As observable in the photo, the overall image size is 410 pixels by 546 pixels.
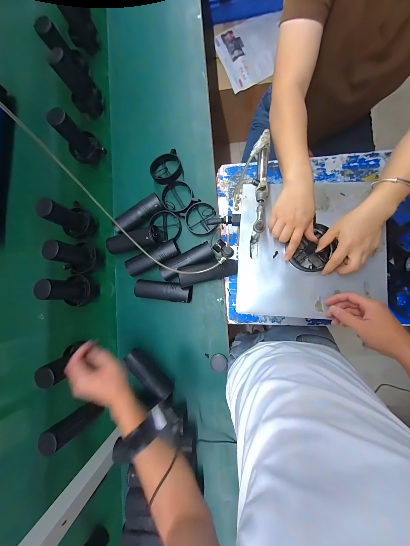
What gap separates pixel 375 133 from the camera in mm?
1341

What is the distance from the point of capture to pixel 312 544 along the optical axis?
157mm

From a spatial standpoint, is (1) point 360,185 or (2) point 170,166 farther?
(2) point 170,166

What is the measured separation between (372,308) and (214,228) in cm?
41.7

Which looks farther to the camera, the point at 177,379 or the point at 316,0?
the point at 177,379

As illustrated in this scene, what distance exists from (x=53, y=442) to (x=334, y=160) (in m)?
1.078

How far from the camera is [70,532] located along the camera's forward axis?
1.754ft

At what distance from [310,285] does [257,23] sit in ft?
4.714

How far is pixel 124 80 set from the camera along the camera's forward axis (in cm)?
77.4

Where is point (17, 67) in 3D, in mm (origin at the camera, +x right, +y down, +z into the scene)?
(-784, -861, 834)

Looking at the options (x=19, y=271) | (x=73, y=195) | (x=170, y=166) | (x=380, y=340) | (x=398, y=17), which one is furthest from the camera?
(x=19, y=271)

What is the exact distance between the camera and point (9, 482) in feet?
3.264

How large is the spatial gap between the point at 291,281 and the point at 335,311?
0.324ft

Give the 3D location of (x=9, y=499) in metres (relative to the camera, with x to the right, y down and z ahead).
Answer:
(-0.981, 1.141, 1.000)

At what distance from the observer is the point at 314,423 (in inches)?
9.96

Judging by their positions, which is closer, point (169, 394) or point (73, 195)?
point (169, 394)

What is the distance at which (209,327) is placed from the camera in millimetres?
617

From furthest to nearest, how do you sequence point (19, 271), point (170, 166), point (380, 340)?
point (19, 271) → point (170, 166) → point (380, 340)

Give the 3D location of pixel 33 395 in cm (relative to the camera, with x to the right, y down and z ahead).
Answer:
(-87.7, 63.2, 102.0)

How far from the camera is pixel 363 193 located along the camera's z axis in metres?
0.436

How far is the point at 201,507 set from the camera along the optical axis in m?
0.331

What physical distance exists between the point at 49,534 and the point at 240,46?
182.2 centimetres

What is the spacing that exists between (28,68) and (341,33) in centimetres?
117.9
